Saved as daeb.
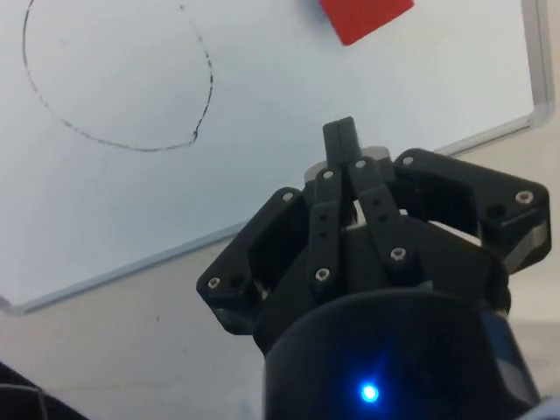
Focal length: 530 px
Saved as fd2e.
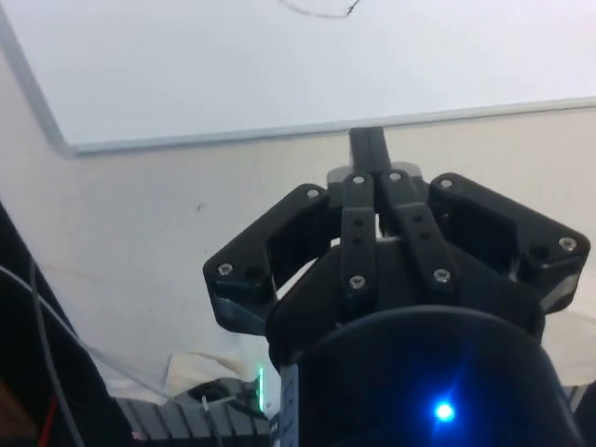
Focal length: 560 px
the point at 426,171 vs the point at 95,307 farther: the point at 95,307
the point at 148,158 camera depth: 0.60 metres
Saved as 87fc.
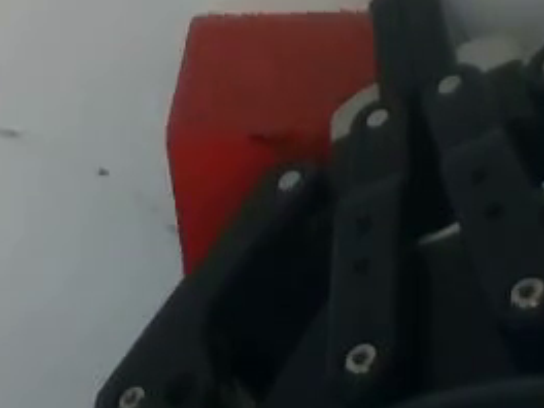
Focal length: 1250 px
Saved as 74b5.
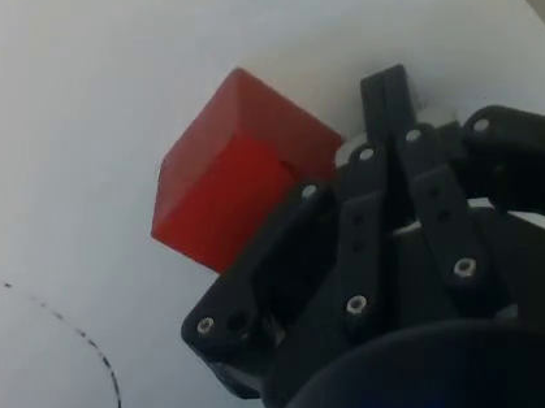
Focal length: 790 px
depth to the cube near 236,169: 0.24 metres
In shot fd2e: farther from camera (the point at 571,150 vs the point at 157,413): the point at 157,413
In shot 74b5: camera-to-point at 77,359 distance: 0.35 metres
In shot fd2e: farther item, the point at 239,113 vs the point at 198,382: the point at 198,382
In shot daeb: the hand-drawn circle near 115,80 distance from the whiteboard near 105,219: 0.15 metres
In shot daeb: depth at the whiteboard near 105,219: 0.51 metres
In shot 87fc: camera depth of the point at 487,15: 0.28 metres
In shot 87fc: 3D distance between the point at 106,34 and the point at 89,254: 0.07 metres
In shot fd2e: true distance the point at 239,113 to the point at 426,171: 0.21 metres
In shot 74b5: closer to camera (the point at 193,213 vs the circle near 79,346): the point at 193,213
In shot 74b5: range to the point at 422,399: 0.11 metres
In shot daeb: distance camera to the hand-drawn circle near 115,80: 0.41 metres
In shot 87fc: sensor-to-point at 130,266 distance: 0.34 metres
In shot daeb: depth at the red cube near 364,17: 0.33 metres
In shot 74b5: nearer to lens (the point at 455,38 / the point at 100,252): the point at 455,38
